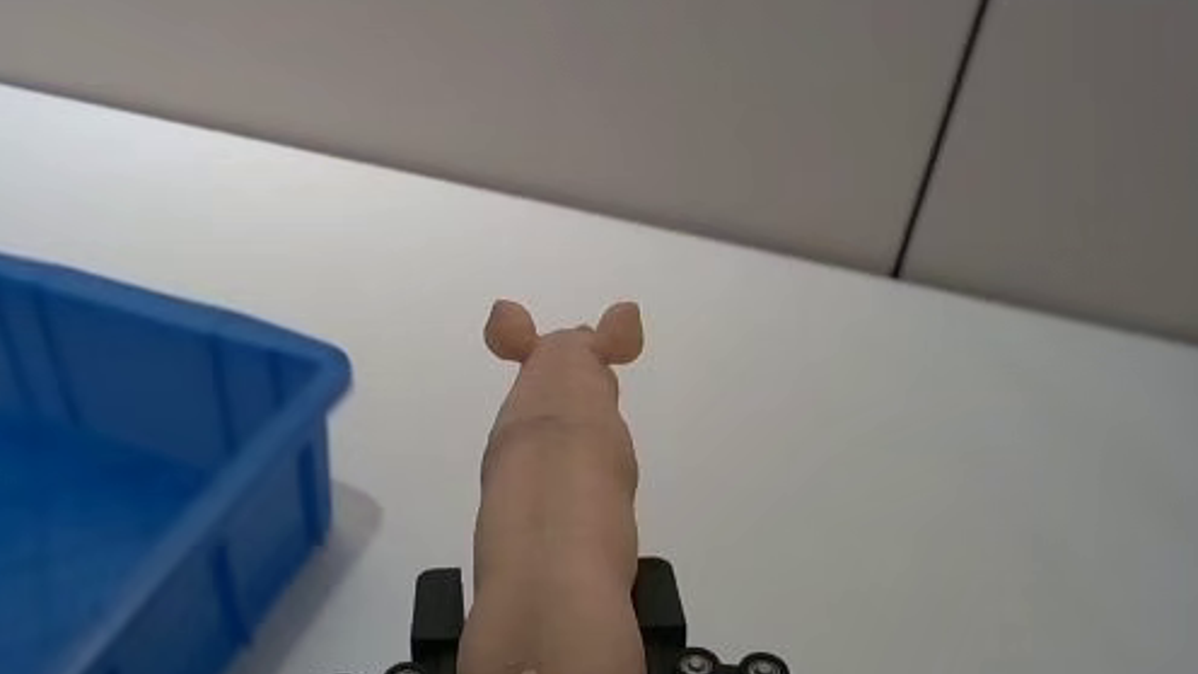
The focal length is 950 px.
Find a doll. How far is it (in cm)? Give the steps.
Position in the image: (554, 523)
Edge pixels: (474, 544), (636, 544)
Span in the image = 636 - 474 = 162 px
Physical span ~ 2.8 cm
Distance = focal length * physical span / span in the image = 950 * 2.8 / 162 = 16.4 cm
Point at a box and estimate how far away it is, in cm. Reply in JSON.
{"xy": [39, 291], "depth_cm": 33.9}
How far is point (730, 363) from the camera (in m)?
0.440
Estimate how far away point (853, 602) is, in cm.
32.9
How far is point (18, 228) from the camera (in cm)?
50.6
